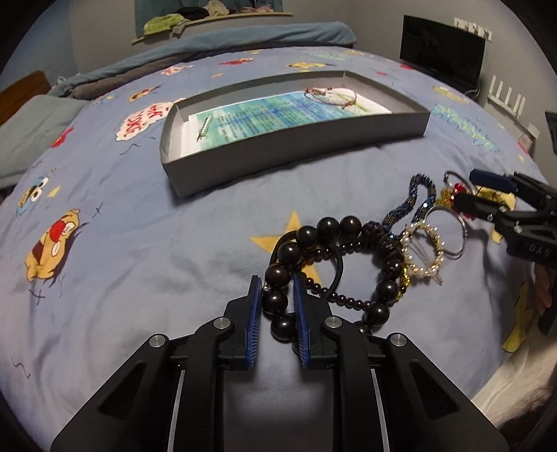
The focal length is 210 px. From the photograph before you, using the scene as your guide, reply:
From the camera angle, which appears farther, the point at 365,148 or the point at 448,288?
the point at 365,148

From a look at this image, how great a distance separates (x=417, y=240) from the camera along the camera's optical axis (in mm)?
128

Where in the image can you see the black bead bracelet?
(379, 289)

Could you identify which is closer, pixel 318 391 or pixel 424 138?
pixel 318 391

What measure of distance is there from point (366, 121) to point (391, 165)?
47 mm

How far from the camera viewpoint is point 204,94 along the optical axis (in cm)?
25.7

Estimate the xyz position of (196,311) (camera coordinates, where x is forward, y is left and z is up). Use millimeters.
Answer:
(109, 47, -46)

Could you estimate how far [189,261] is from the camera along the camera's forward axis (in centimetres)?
12.6

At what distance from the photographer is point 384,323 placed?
10.6cm

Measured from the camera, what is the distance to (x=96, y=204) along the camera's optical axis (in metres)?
0.173

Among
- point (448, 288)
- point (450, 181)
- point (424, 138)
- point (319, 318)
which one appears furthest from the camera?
point (424, 138)

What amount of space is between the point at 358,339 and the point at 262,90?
339 mm

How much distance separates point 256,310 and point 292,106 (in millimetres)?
273

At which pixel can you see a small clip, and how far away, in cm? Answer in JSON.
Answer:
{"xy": [204, 127], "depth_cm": 24.5}

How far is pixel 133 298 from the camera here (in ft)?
0.357

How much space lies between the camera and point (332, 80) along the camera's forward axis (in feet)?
0.977

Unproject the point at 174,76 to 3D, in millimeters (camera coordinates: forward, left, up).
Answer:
(541, 363, 537)

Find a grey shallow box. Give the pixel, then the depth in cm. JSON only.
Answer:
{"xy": [291, 157], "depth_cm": 17.4}

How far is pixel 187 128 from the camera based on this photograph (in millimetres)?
252

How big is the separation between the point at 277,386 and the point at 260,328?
0.034 metres

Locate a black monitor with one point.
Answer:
[442,52]
